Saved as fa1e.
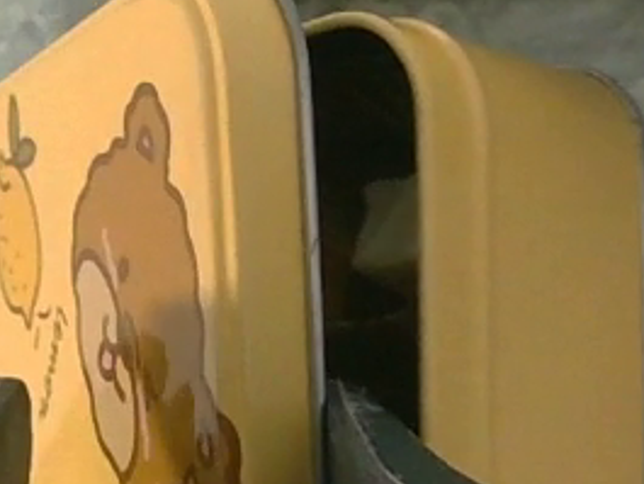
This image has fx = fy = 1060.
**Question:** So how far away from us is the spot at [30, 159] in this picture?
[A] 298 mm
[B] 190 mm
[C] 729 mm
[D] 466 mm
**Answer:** B

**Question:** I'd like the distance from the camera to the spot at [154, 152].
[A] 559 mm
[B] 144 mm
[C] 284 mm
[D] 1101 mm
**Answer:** B

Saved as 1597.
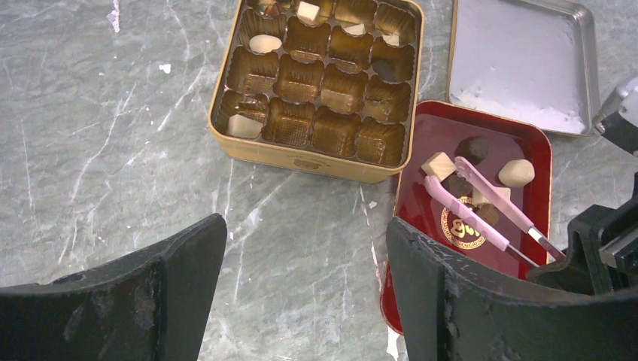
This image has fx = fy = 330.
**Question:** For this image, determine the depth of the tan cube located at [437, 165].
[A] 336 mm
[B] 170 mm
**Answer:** A

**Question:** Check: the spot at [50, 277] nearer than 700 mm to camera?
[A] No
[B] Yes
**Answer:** B

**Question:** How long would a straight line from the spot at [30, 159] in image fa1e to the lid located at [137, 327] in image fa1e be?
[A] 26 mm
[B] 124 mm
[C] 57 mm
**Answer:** C

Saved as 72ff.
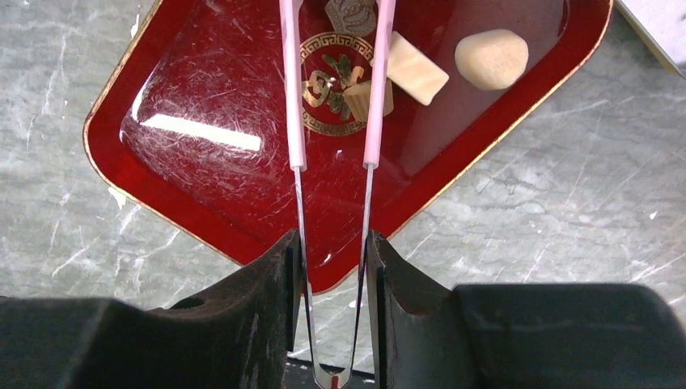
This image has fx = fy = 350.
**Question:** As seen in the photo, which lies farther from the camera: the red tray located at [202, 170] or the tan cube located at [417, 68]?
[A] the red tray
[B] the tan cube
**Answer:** A

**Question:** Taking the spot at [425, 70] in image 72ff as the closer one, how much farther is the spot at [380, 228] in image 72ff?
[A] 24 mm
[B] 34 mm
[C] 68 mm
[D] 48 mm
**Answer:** D

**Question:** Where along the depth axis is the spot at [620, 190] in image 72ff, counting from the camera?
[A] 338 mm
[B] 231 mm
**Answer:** B

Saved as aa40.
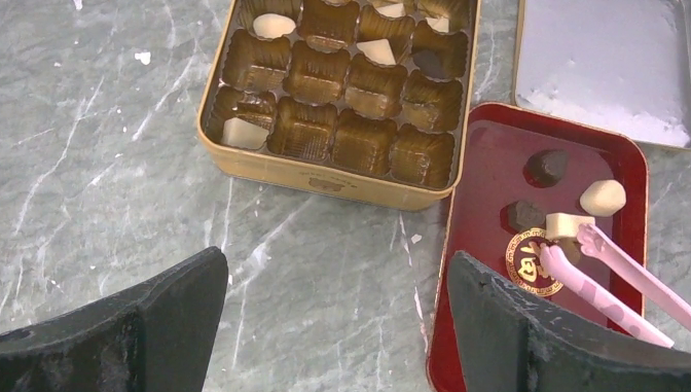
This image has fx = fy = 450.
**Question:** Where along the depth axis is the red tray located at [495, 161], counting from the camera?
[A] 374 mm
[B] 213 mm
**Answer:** A

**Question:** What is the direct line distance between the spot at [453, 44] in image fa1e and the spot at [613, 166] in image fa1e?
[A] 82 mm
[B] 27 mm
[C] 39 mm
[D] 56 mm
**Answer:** C

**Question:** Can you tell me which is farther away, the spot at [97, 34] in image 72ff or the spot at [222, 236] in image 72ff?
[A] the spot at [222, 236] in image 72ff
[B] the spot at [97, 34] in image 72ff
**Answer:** A

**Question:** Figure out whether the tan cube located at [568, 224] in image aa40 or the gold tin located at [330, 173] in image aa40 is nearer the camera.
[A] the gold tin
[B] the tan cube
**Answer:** A

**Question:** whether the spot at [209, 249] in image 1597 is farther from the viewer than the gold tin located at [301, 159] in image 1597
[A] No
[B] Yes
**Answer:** A

